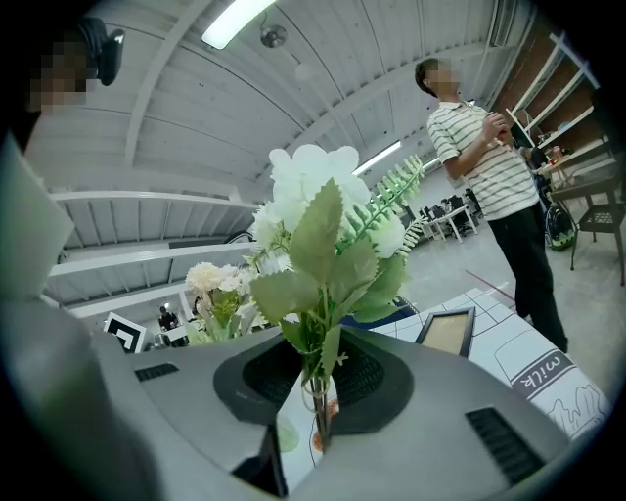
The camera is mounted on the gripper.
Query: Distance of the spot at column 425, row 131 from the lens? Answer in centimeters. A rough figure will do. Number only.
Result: 262
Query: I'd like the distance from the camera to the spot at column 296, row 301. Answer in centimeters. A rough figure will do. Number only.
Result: 8
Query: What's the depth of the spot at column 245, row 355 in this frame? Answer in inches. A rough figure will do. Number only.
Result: 2
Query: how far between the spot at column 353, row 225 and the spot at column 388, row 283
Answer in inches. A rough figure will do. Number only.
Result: 2
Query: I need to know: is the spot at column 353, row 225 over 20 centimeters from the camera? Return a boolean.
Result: false
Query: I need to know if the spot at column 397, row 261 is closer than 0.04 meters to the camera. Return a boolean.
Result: false
